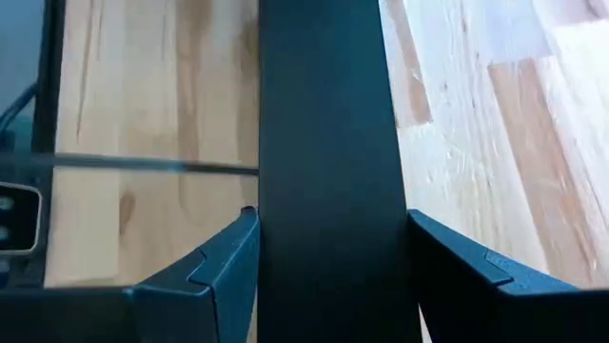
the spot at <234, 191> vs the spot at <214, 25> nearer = The spot at <234, 191>
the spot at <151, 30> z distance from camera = 248 mm
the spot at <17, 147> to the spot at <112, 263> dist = 112 mm
